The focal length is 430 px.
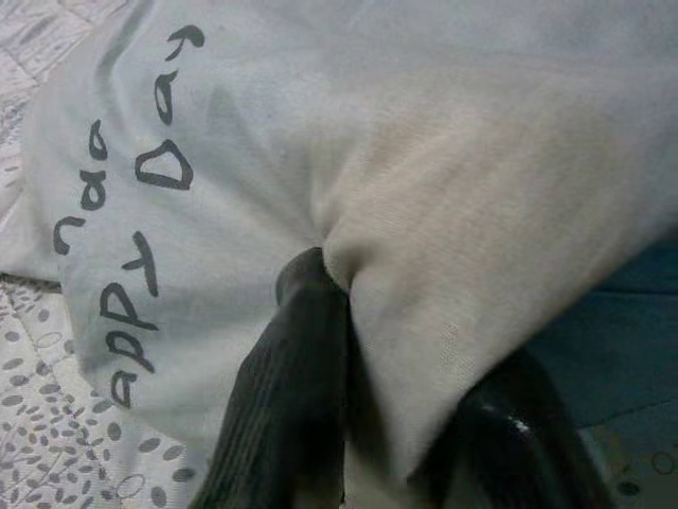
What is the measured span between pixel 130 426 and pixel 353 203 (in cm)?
17.5

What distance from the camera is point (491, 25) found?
9.1cm

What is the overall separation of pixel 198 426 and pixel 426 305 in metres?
0.11

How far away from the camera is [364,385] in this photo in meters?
0.07

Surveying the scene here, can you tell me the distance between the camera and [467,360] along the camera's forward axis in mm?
56

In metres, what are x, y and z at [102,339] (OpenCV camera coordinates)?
(-0.084, 0.031, 0.156)

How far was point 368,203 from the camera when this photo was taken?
68mm

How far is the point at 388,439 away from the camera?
6.6 centimetres

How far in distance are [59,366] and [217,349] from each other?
139mm

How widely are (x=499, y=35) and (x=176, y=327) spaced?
4.51 inches

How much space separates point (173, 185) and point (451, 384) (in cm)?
10.1

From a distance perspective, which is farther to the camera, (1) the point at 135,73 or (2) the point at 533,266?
(1) the point at 135,73

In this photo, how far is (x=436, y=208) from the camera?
0.199ft

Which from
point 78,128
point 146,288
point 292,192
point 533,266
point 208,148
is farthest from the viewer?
point 78,128

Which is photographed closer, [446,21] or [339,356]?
[339,356]

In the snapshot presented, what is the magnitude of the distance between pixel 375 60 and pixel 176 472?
17.7cm

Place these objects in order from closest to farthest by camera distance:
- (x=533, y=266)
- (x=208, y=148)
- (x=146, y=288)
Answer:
(x=533, y=266)
(x=208, y=148)
(x=146, y=288)

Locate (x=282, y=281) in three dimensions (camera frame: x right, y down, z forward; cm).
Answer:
(-1.0, 0.6, 8.1)

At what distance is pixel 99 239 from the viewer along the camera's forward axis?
0.475ft

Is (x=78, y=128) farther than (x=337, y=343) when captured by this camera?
Yes

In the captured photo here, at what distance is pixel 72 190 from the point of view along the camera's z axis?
0.16 m

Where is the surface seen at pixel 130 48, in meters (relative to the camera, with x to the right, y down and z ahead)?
(-0.073, -0.072, 0.153)

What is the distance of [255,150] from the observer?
3.87 inches
